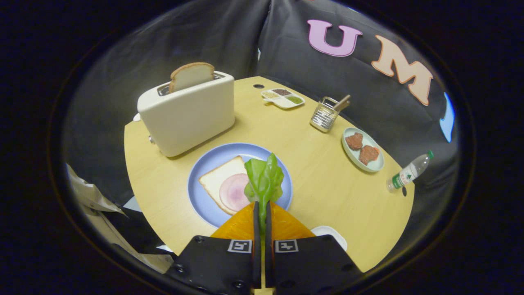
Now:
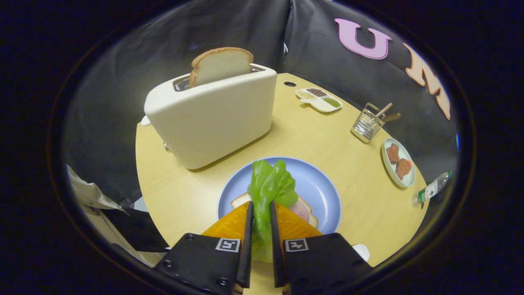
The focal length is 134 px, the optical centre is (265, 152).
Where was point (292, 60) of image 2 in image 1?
[264, 63]
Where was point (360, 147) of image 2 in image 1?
[319, 136]
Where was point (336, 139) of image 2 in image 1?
[294, 130]
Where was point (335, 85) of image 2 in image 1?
[302, 83]
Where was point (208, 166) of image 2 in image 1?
[184, 154]
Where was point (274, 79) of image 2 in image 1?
[232, 83]
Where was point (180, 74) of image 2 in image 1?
[162, 82]
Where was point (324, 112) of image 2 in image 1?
[285, 108]
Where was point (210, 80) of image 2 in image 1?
[184, 87]
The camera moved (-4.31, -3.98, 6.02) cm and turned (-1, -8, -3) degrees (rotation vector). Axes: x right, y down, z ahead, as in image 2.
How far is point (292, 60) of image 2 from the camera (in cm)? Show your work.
Same point in image 1: (264, 63)
Lens distortion: too large to triangulate
Depth by eye ≈ 64.5 cm
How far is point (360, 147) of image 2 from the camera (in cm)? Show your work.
Same point in image 1: (319, 136)
Lens distortion: too large to triangulate
Depth by eye ≈ 32.5 cm
